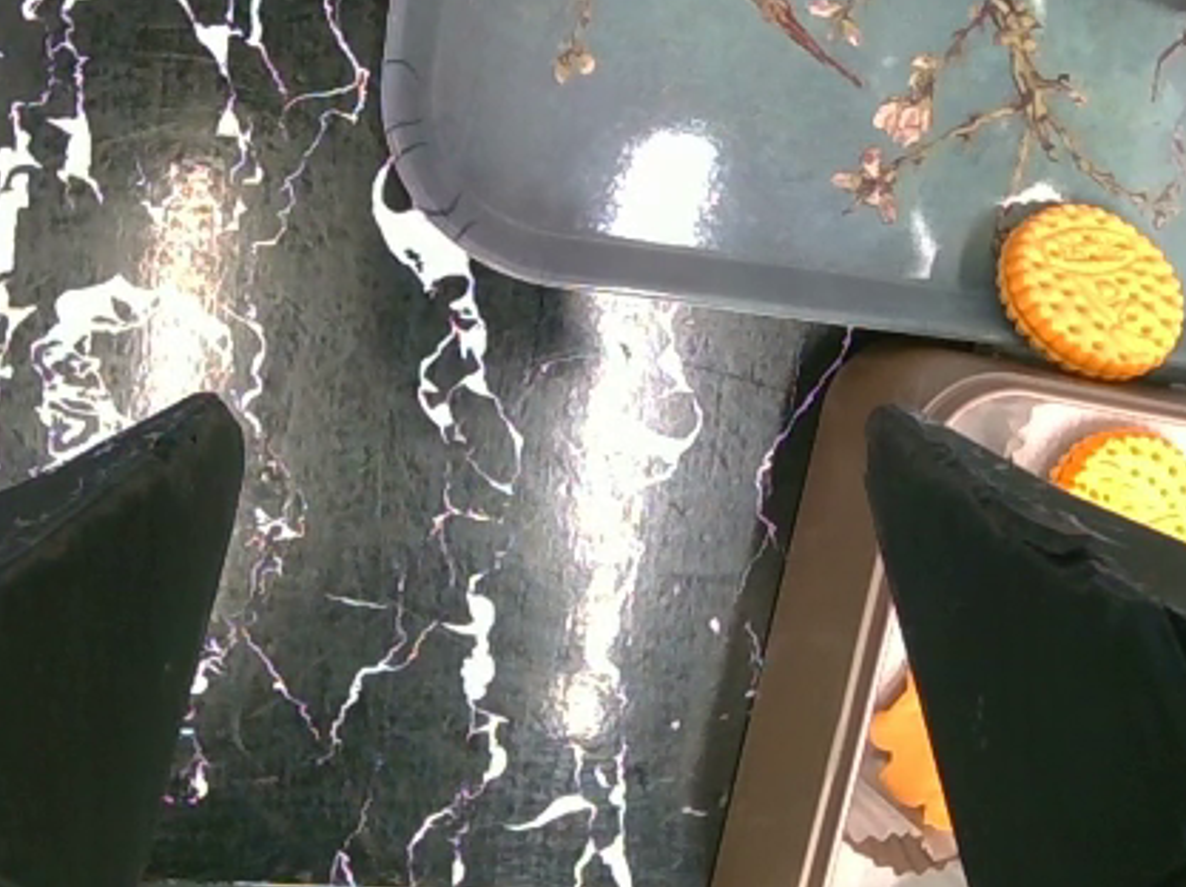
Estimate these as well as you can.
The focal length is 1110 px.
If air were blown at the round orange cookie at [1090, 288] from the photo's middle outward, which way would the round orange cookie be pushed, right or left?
right
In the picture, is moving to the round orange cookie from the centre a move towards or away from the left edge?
away from
